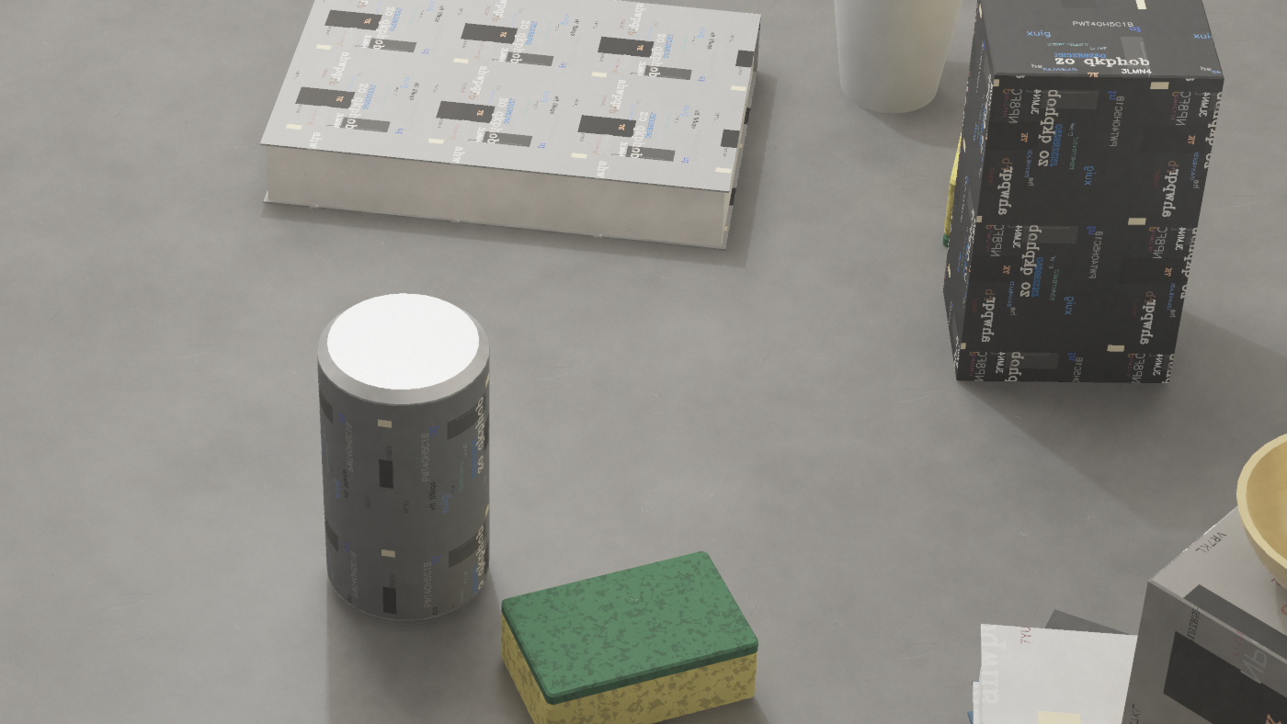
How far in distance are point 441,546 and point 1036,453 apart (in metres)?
0.277

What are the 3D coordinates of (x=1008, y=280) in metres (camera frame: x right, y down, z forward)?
(0.157, -0.035, 1.345)

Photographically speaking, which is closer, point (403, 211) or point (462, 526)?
point (462, 526)

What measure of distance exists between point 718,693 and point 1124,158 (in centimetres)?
28.8

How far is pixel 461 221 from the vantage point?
145.8 cm

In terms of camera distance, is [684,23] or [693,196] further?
[684,23]

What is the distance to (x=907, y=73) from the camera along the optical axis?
151.9 centimetres

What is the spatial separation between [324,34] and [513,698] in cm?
42.4

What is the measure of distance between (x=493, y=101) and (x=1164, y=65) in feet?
1.125

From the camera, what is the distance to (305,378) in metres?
1.369

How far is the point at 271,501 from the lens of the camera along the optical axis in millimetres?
1307

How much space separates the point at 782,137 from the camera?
1.520 metres

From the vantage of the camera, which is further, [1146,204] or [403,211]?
[403,211]

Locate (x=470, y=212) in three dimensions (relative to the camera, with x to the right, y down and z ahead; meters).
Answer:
(-0.081, -0.070, 1.455)

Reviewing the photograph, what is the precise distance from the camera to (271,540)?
1.288 meters

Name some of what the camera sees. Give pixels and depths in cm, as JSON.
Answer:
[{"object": "box", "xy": [1079, 188], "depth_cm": 131.4}, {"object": "sponge", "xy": [630, 645], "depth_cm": 120.4}]

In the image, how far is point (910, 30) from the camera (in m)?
1.499

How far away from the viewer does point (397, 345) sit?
119.7 centimetres
